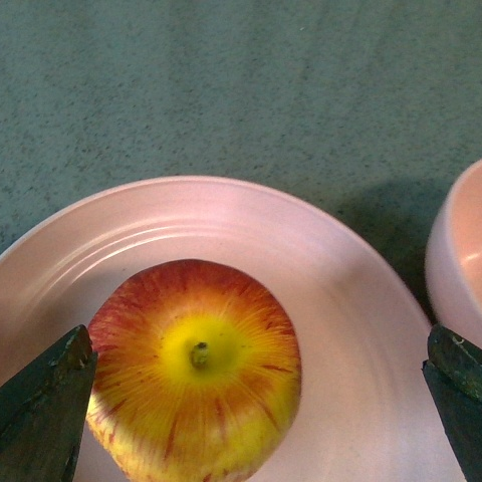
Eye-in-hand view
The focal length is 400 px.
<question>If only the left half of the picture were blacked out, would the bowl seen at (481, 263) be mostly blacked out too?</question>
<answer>no</answer>
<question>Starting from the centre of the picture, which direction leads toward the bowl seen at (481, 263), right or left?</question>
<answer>right</answer>
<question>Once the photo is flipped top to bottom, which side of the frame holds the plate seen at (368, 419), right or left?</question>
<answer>right</answer>
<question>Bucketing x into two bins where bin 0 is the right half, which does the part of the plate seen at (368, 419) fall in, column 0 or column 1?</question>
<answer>column 0</answer>
